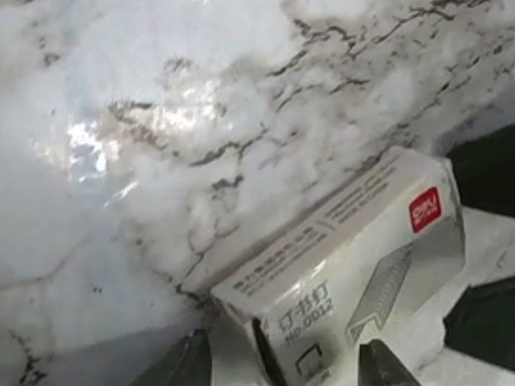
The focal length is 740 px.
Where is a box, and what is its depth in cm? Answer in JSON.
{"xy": [355, 267], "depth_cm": 15.1}
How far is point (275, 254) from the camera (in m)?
0.151
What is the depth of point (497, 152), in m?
0.170
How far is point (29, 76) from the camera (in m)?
0.114
